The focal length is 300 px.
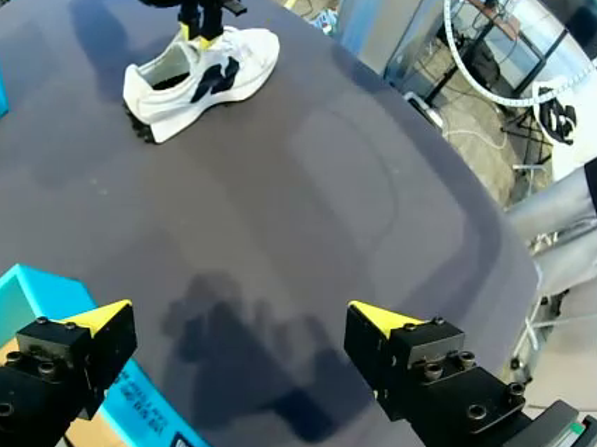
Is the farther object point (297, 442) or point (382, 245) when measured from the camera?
point (382, 245)

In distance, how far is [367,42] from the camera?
2.598ft

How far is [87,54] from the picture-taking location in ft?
1.370

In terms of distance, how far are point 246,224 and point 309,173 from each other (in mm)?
123

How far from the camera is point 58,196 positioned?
0.338 meters

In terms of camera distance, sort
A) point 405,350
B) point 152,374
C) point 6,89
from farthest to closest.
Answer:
1. point 6,89
2. point 152,374
3. point 405,350

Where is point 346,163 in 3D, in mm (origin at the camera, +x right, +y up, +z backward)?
(77, 92, -459)

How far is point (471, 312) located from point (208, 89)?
563 mm

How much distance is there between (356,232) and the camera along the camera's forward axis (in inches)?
16.90

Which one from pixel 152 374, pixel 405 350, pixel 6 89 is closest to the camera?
pixel 405 350

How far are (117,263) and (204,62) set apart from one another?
0.982 ft

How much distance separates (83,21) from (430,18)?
938 mm

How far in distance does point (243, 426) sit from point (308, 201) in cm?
32.5

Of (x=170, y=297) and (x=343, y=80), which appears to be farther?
(x=343, y=80)

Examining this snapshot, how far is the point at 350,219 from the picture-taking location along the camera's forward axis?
1.421 feet

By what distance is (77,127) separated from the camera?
0.374 meters

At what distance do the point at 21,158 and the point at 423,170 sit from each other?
710 mm

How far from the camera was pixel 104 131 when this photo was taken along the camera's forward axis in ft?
1.260

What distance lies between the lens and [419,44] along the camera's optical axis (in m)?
0.763

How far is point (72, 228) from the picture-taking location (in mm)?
333

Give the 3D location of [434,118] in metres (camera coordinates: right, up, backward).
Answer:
(0.610, 0.427, -1.140)

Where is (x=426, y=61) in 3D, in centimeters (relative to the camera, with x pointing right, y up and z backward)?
(99.8, 113.2, -180.6)

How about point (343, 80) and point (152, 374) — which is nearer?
point (152, 374)
